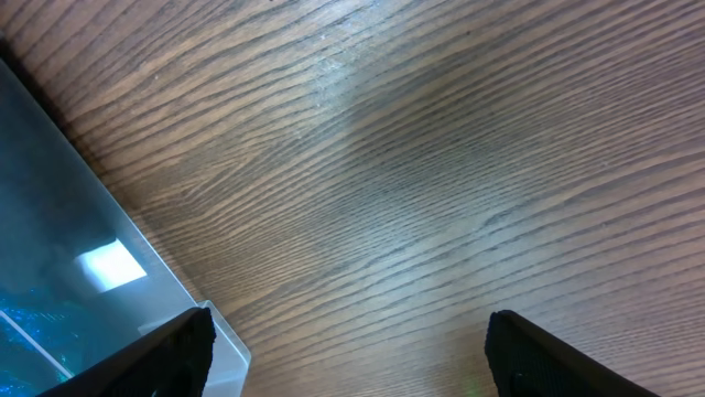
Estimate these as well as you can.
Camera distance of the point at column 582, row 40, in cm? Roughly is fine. 17 cm
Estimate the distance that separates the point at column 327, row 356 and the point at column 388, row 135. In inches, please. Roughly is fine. 7 in
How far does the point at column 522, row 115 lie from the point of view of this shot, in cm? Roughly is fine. 18 cm
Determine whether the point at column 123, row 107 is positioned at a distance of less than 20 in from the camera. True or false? True
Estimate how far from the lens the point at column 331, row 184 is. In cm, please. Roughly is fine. 22 cm
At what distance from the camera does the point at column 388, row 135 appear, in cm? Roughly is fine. 20 cm
